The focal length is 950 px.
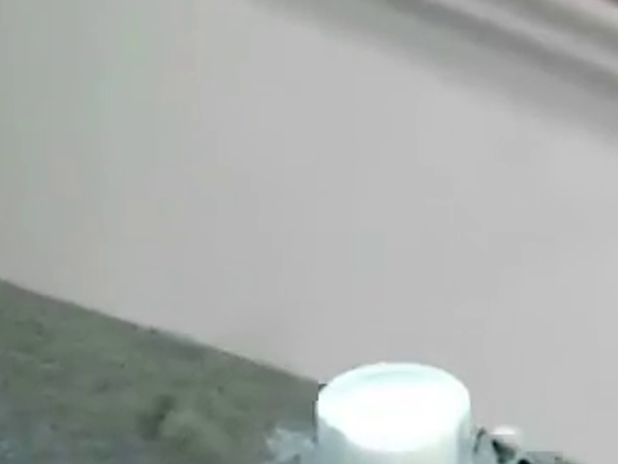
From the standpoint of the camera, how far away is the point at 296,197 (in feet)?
1.632

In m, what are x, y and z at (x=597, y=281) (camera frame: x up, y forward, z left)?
(-0.026, 0.501, -0.155)

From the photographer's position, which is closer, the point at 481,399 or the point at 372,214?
the point at 372,214

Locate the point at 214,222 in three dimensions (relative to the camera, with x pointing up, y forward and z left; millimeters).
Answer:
(5, 509, 49)

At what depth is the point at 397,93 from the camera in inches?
18.30

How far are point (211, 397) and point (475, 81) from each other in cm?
21.3

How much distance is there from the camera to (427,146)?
47.7 centimetres

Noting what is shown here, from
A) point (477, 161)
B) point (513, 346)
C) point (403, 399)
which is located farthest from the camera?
point (513, 346)

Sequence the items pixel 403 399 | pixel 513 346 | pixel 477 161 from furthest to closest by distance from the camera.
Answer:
pixel 513 346
pixel 477 161
pixel 403 399

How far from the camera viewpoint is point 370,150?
48.1cm

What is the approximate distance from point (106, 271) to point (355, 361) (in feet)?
0.479

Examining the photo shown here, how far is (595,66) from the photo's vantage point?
1.429ft

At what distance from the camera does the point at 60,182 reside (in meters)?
0.507

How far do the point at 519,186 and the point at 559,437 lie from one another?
0.168 m

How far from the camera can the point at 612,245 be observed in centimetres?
49.0

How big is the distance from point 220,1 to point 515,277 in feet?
0.671

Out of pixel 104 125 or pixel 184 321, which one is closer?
pixel 104 125

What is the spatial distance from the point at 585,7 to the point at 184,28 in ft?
0.598

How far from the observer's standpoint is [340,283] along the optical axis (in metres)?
0.519

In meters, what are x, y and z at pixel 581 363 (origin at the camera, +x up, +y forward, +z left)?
(-0.074, 0.526, -0.154)

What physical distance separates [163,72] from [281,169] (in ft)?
0.238

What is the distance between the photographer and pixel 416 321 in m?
0.525
